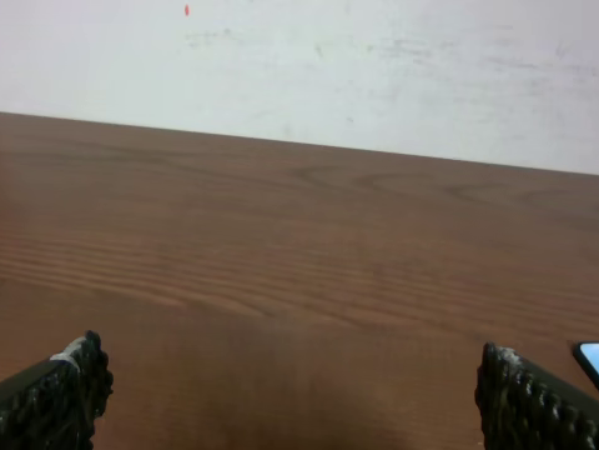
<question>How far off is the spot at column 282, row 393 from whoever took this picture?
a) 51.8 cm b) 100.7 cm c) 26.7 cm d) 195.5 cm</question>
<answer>c</answer>
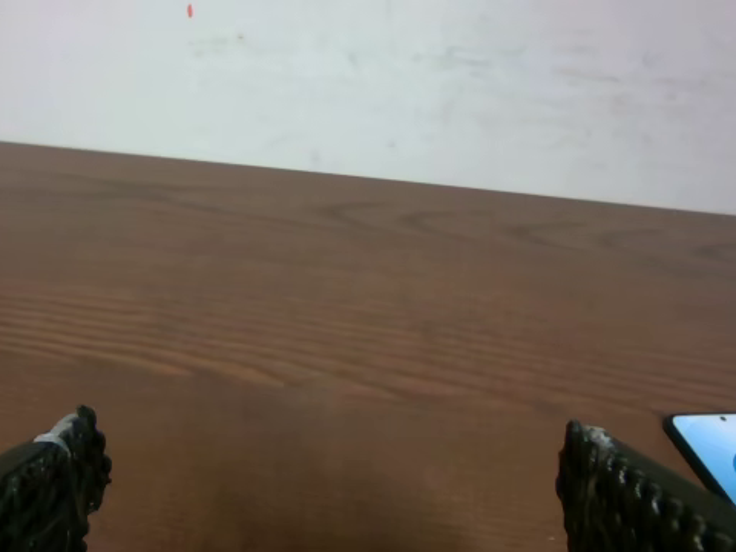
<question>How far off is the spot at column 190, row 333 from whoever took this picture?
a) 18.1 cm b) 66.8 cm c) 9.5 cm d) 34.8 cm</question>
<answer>d</answer>
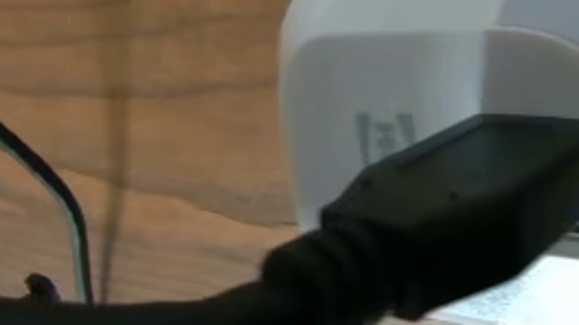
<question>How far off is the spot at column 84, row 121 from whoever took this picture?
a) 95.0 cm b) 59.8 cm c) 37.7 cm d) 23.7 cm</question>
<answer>d</answer>
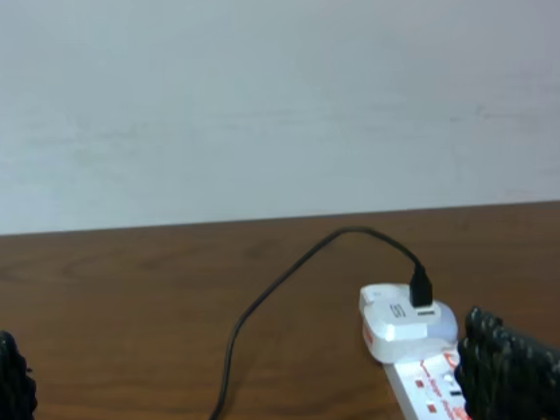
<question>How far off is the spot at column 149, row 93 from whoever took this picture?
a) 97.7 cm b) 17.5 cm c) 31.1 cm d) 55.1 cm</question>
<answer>d</answer>
